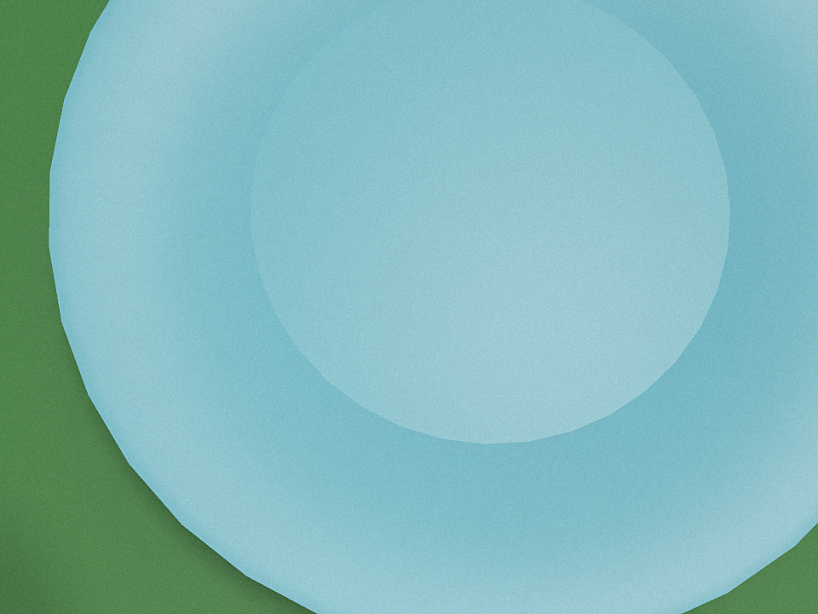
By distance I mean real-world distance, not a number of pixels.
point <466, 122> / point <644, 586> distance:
10.5 centimeters.
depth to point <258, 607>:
21.5 centimeters.
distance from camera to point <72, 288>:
21.1 centimeters.
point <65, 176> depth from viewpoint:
21.6 centimeters.
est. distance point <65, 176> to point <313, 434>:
7.4 centimeters.
